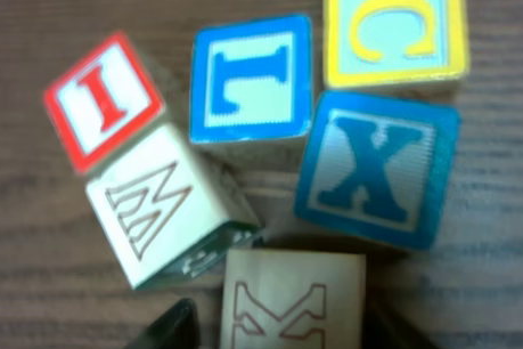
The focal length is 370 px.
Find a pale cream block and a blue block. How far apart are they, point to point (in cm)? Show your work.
Pale cream block: pixel (173, 210), depth ≈ 8.7 cm
Blue block: pixel (252, 79), depth ≈ 8.7 cm
Difference in the image plane ≈ 3.6 cm
Depth difference = 8.7 − 8.7 = 0.0 cm
Distance = √(difference in the image plane² + depth difference²) = √(3.6² + 0.0²) = 3.6 cm
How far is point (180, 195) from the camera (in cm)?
8.7
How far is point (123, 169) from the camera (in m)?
0.092
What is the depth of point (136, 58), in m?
0.098
